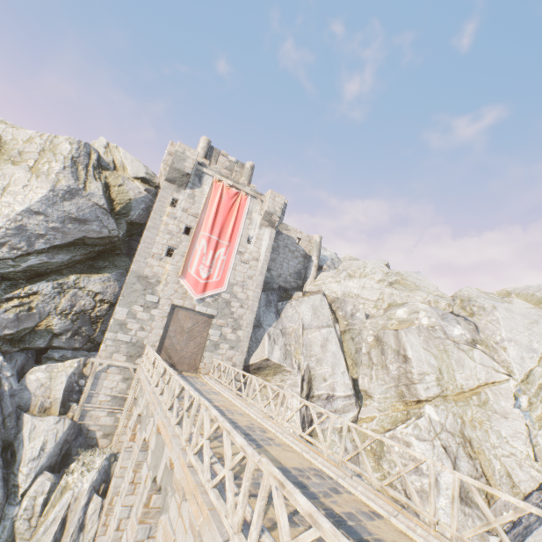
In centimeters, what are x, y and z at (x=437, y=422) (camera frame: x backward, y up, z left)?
(-1709, -920, -1017)

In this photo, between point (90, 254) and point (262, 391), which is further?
point (262, 391)

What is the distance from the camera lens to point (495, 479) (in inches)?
586

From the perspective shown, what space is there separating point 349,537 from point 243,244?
1820cm

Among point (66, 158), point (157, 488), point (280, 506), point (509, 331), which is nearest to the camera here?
point (280, 506)

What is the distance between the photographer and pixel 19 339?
1540 cm

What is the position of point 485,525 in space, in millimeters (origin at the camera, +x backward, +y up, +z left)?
(-4819, -4370, -3680)

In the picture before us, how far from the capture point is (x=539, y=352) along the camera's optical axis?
59.5 ft

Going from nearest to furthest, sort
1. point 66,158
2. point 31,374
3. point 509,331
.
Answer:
point 31,374 < point 66,158 < point 509,331

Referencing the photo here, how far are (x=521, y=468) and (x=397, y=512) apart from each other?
14.7 meters

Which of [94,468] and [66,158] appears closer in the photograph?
[94,468]

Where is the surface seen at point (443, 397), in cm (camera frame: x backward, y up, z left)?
(-1808, -816, -1112)

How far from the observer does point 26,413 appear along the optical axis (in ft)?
46.1

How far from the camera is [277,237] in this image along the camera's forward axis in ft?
87.0

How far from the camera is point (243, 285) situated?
21.0 m

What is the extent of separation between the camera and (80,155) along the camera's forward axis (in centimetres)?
1819

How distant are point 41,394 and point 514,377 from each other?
27220 millimetres

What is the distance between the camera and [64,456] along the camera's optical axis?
14.4 m

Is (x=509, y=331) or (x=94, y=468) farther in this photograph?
(x=509, y=331)

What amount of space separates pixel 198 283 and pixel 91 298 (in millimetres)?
6427

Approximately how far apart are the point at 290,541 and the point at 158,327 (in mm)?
16620

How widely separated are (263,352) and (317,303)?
667cm

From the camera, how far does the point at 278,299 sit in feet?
82.5
